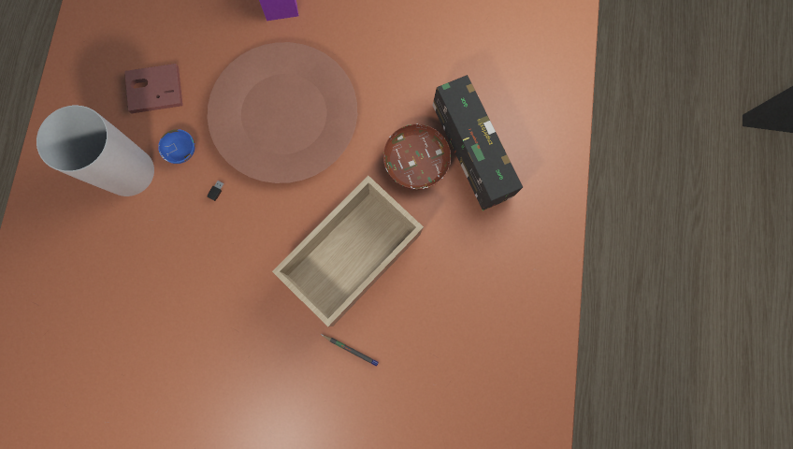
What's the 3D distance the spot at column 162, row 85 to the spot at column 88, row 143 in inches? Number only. 6.5
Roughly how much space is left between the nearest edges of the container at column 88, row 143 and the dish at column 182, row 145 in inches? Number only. 0.8
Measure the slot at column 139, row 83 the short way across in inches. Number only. 0.6
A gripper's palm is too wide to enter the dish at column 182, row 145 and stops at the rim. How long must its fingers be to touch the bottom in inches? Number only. 0.7
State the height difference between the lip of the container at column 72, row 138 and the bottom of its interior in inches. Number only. 6.6
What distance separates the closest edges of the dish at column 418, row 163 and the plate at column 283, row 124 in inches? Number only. 2.4
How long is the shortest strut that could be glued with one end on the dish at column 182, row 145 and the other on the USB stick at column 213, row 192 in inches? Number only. 2.4
